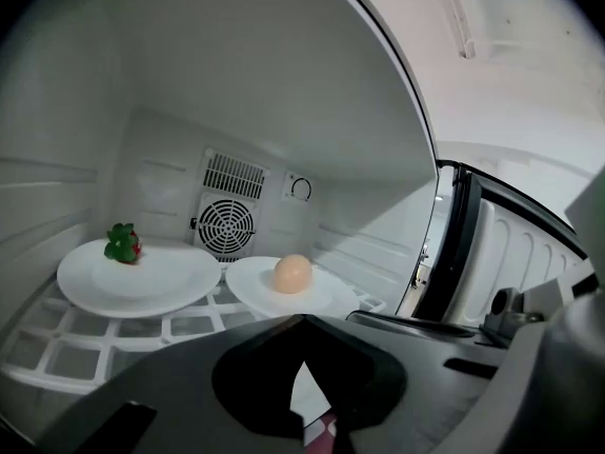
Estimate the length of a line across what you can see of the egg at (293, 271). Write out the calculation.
Physical span: about 3.9 cm
Endpoints: (293, 255), (293, 293)
Apparent span = 293 - 255 = 38 px
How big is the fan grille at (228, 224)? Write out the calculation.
Physical span: about 7.7 cm
Endpoints: (200, 234), (251, 217)
Apparent span = sqrt((251 - 200)^2 + (234 - 217)^2) = 54 px
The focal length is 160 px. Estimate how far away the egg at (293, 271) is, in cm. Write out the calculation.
Distance = focal length * physical span / apparent span = 160 * 3.9 / 38 = 16.4 cm
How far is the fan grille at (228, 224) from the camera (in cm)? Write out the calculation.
Distance = focal length * physical span / apparent span = 160 * 7.7 / 54 = 22.8 cm
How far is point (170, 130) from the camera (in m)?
0.138
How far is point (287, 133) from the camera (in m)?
0.164
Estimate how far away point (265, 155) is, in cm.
22.6
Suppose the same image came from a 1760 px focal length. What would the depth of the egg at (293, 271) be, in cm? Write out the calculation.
Distance = focal length * physical span / apparent span = 1760 * 3.9 / 38 = 180.6 cm
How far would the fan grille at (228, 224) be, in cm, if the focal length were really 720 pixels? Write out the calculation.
Distance = focal length * physical span / apparent span = 720 * 7.7 / 54 = 102.7 cm
